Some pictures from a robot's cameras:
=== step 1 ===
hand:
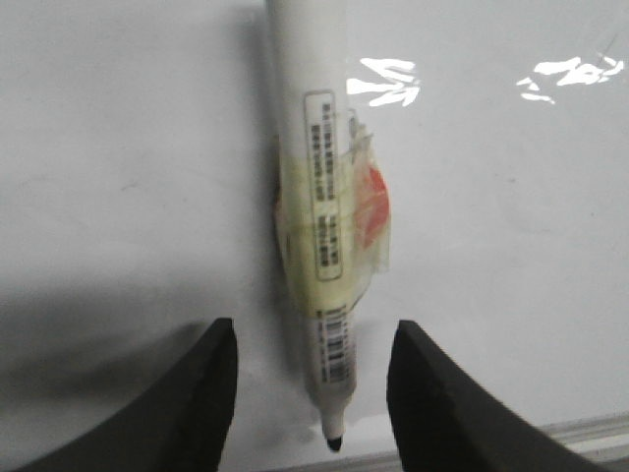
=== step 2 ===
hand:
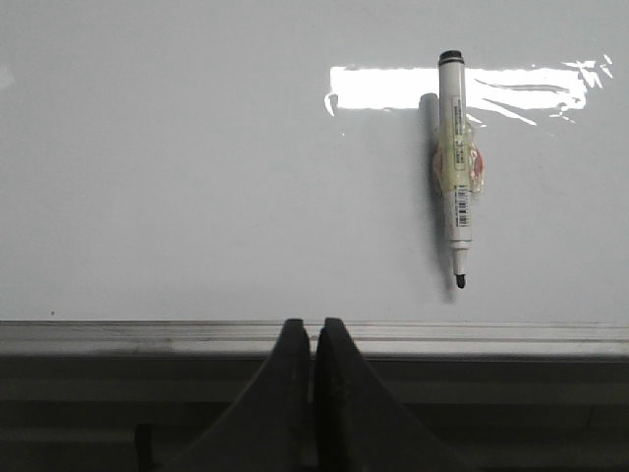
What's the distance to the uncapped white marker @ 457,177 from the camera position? The uncapped white marker @ 457,177 appears at a camera distance of 27.0 centimeters.
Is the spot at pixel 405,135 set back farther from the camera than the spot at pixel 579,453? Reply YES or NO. NO.
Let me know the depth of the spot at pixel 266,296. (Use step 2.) From where the picture was taken, the spot at pixel 266,296 is about 27.8 centimeters away.
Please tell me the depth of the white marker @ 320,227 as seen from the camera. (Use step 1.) The depth of the white marker @ 320,227 is 10.6 centimeters.
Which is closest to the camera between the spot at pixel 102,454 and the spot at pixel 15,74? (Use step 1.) Between the spot at pixel 102,454 and the spot at pixel 15,74, the one closer to the camera is the spot at pixel 102,454.
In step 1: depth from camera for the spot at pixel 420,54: Seen from the camera, the spot at pixel 420,54 lies at a depth of 12.2 centimeters.
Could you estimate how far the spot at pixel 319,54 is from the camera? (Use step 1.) The camera is separated from the spot at pixel 319,54 by 9.1 centimeters.
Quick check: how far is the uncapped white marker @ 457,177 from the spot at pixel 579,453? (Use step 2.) The distance from the uncapped white marker @ 457,177 to the spot at pixel 579,453 is 24.6 centimeters.
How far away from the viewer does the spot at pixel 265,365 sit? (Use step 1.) The picture puts the spot at pixel 265,365 at a depth of 14.8 centimeters.
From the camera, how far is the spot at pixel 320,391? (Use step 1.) By my estimate, the spot at pixel 320,391 is 12.8 centimeters from the camera.
